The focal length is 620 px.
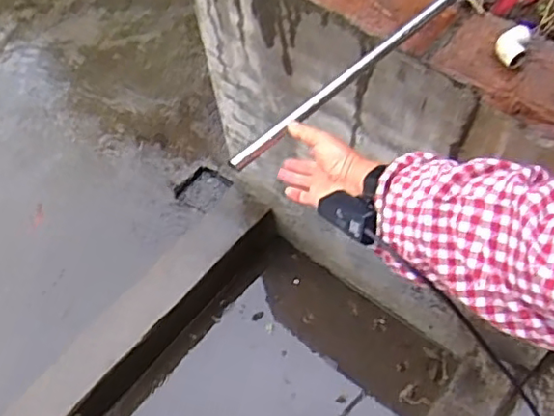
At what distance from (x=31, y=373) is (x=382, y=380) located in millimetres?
927

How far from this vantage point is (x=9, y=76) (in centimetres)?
206.6

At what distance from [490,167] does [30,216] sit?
159.5cm

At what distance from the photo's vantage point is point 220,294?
163.5 centimetres

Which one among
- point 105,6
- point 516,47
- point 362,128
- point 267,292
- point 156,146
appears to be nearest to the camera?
point 516,47

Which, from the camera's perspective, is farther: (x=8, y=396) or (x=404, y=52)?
(x=8, y=396)

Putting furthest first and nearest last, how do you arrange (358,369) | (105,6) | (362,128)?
(105,6), (358,369), (362,128)

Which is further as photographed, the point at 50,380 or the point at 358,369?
the point at 358,369

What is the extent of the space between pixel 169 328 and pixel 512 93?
1058 mm

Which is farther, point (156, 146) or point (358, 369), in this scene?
point (156, 146)

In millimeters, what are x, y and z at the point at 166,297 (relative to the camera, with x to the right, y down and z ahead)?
(-272, 221, 1510)

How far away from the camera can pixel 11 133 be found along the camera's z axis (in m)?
1.913

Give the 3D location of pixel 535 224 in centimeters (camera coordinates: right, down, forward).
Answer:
(16.9, 1.1, 40.3)

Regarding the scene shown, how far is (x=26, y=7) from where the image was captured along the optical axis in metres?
2.219

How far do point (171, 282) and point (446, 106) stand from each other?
0.873m

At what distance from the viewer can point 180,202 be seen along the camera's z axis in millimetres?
1793

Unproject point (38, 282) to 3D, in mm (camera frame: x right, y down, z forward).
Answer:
(-676, 211, 1737)

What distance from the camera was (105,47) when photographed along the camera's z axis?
213.2cm

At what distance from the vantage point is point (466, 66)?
856mm

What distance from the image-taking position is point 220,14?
3.760ft

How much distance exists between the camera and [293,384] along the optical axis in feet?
4.911

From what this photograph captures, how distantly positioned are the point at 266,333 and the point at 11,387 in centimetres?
70.0

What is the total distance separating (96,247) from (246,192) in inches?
18.54
